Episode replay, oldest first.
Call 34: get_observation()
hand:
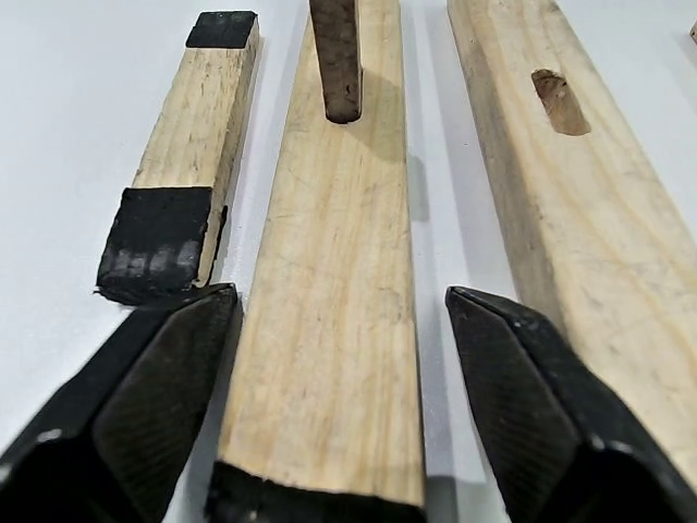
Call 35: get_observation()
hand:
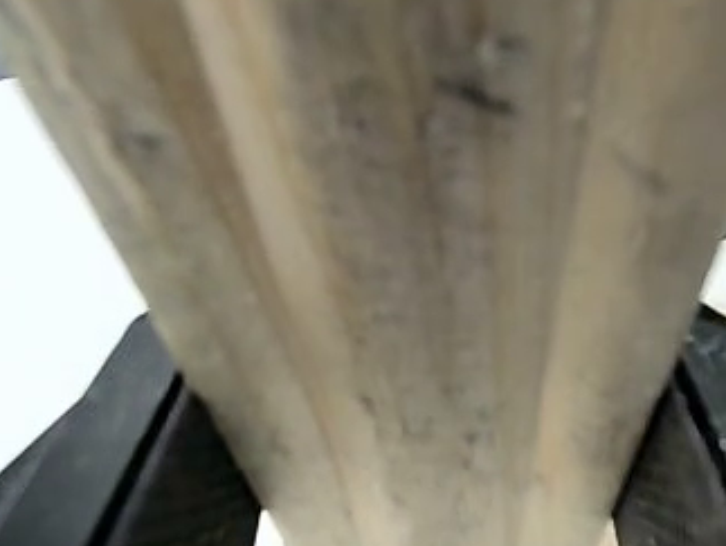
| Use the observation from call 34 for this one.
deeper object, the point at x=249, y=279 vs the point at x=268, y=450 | The point at x=249, y=279. |
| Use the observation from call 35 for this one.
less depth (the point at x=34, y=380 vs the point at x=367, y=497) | The point at x=367, y=497. |
